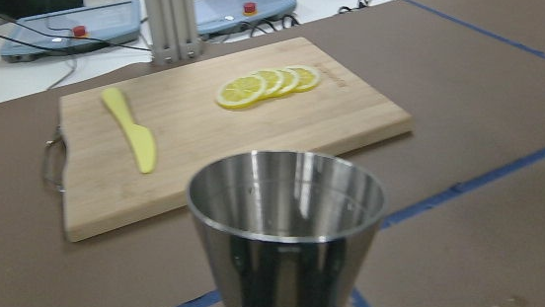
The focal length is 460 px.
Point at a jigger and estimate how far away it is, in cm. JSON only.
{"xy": [286, 221], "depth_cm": 14.3}
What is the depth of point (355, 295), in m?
0.307
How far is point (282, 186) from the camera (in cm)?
14.4
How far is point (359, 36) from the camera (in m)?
0.618
